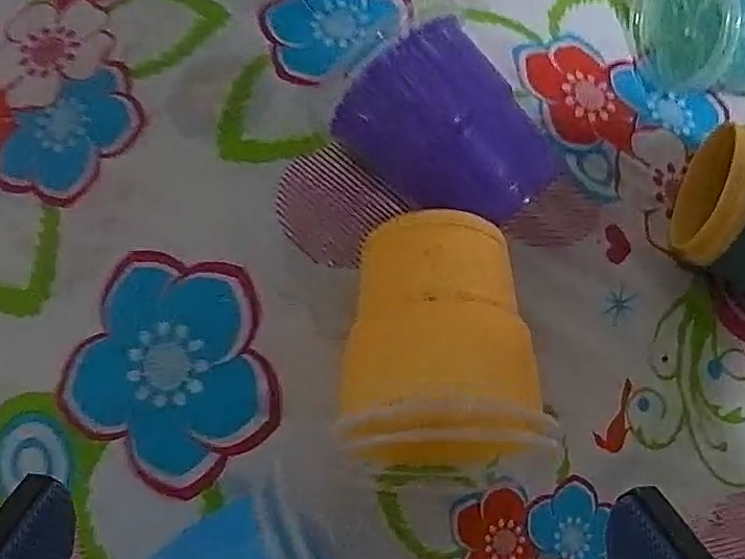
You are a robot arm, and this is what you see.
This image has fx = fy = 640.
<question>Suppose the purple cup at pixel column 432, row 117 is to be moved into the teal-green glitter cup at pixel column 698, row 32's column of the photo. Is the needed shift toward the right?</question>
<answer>yes</answer>
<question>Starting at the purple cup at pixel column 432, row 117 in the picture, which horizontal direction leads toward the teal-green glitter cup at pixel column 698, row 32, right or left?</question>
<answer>right</answer>
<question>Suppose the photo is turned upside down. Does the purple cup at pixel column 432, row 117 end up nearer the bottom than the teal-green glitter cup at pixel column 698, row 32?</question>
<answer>no</answer>
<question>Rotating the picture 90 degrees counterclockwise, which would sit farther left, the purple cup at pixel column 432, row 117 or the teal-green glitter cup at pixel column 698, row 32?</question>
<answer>the teal-green glitter cup</answer>
